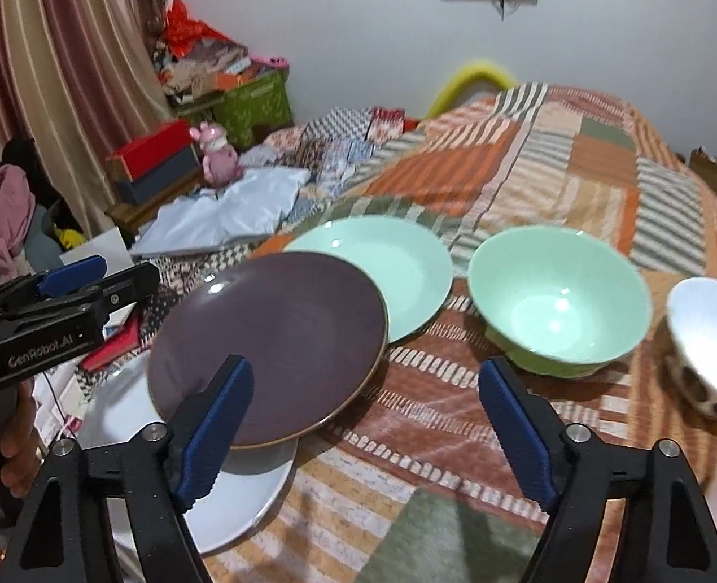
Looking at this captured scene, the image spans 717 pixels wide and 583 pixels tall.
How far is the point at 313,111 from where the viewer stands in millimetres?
1660

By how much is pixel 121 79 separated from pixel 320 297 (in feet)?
5.625

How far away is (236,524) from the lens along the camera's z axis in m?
0.163

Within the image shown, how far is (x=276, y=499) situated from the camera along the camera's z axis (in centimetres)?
18.5

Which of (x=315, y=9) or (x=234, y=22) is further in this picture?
(x=234, y=22)

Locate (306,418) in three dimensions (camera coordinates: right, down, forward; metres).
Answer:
(-0.031, 0.076, 0.197)

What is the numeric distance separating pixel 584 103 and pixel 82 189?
70.21 inches

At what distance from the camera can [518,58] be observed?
3.606ft

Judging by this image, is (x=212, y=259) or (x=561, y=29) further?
(x=561, y=29)

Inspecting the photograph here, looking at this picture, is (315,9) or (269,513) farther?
(315,9)

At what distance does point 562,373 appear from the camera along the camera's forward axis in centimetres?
19.2

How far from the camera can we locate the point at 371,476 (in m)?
0.185

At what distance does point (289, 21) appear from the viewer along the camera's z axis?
1320 millimetres

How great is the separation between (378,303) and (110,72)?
5.792 ft

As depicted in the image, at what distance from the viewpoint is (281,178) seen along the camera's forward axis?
2.800 ft

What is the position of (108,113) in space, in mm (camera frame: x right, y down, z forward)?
(-1164, -798, 1143)

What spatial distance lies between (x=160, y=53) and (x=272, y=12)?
66.8 cm

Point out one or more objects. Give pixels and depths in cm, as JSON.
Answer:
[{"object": "patchwork quilt", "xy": [571, 171], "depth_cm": 41.3}, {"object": "mint green plate", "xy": [390, 260], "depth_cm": 34.8}, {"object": "green bowl", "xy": [560, 299], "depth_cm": 26.1}, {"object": "white plate", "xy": [237, 492], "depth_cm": 18.9}, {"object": "dark purple plate", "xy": [272, 346], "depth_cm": 26.2}]
